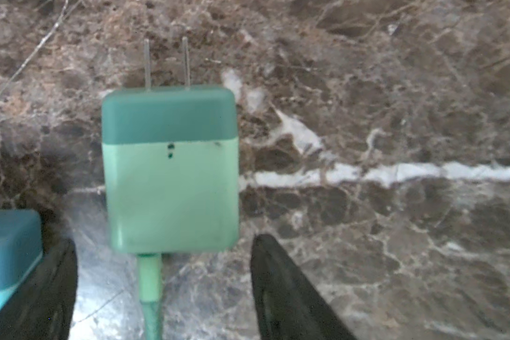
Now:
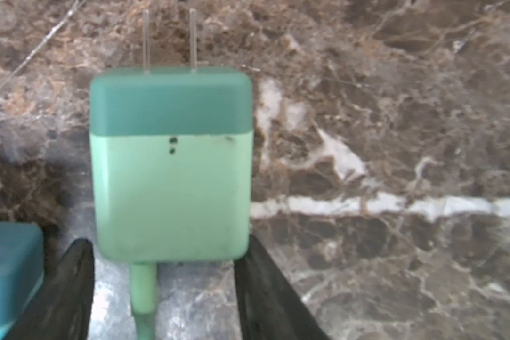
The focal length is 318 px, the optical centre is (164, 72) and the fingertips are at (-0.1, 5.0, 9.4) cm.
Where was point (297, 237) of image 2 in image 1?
[266, 209]
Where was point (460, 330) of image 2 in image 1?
[425, 289]
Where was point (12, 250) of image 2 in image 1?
[13, 228]
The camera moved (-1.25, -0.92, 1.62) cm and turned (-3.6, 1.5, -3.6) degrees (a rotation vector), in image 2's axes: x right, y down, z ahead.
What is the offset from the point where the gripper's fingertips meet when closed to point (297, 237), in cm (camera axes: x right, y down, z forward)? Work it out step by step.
In image 1: (266, 209)
Lens distortion: small
Corrected for the turn = (266, 209) rotated by (3.6, -1.5, 3.6) degrees = (247, 191)
Parallax in x = 247 - 297 = -50 px
Pixels from centre = 247 - 164 = 83 px
Depth = (focal length * move right - pixels from centre * move ahead) / parallax = (318 * (-1.25) - 83 * 1.62) / (-50) = (-397.5 - 134.46) / (-50) = -531.96 / (-50) = 10.6 cm
Right of the camera: about 4.5 cm
Down from the camera: about 5.1 cm
From the fingertips = (right, down, depth) - fingertips = (4.5, 5.1, 10.6) - (-0.1, 5.0, 9.4) = (4.6, 0.1, 1.2) cm
Between the fingers? maybe
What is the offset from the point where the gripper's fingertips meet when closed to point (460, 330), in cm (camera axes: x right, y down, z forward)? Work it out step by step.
In image 1: (425, 289)
Lens distortion: small
Corrected for the turn = (425, 289) rotated by (3.6, -1.5, 3.6) degrees = (389, 272)
Parallax in x = 389 - 460 = -71 px
Pixels from centre = 389 - 164 = 225 px
Depth = (focal length * move right - pixels from centre * move ahead) / parallax = (318 * (-1.25) - 225 * 1.62) / (-71) = (-397.5 - 364.5) / (-71) = -762 / (-71) = 10.7 cm
Right of the camera: about 10.0 cm
Down from the camera: about 8.2 cm
From the fingertips = (right, down, depth) - fingertips = (10.0, 8.2, 10.7) - (-0.1, 5.0, 9.4) = (10.1, 3.2, 1.3) cm
Between the fingers? no
